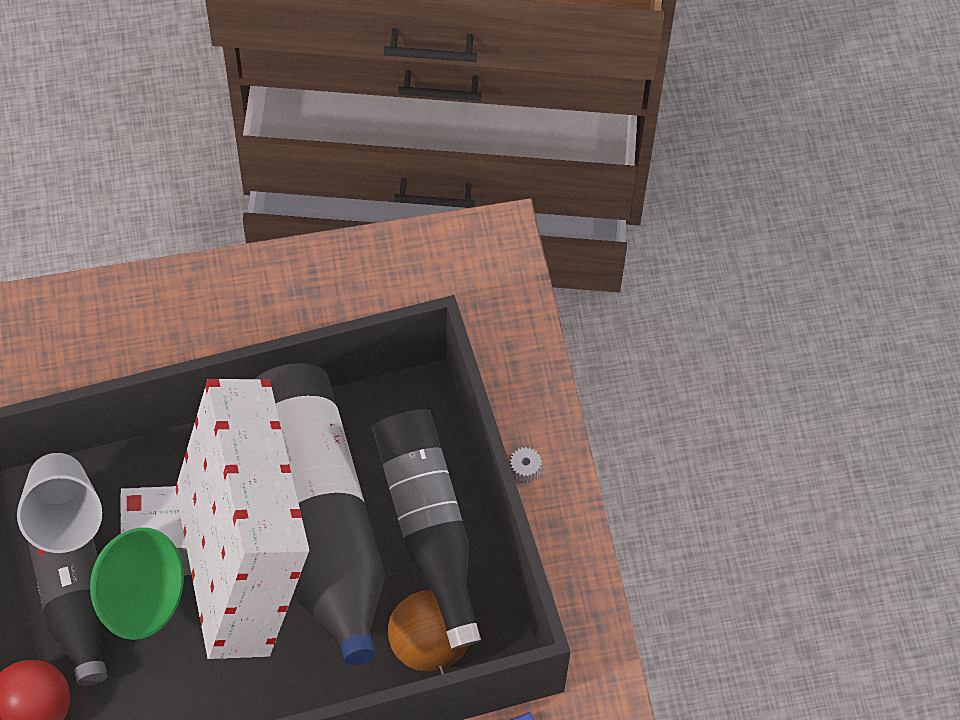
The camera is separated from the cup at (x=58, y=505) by 2.30 m.
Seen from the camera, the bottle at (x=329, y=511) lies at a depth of 2.20 m.
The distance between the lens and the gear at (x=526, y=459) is 2.40 m.
